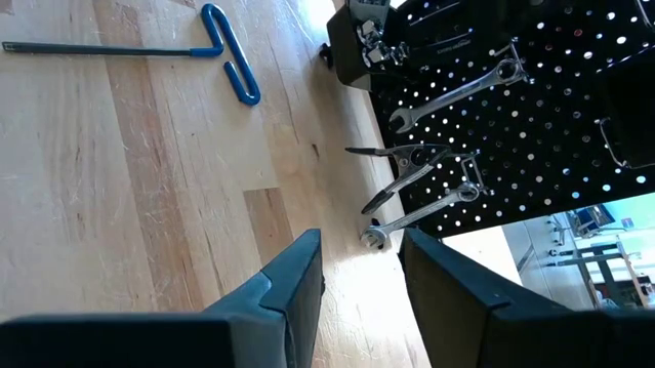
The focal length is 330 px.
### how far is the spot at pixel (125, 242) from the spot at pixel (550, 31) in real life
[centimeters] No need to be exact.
My estimate is 41 centimeters.

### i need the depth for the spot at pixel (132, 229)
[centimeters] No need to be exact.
Approximately 21 centimeters.

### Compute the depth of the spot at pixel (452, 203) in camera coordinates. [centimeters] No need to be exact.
It's about 40 centimeters away.

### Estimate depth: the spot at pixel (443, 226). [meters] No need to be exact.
It's 0.41 meters away.

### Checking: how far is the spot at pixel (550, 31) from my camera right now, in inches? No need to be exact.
That's 13 inches.

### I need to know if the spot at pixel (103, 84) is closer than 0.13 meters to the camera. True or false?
false

